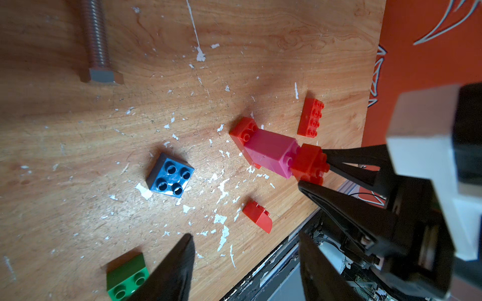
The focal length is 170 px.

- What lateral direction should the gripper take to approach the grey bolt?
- Left
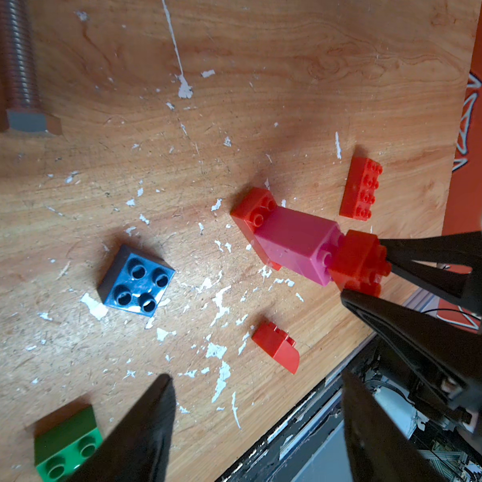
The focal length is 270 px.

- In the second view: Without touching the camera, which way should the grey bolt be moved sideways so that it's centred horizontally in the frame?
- Right
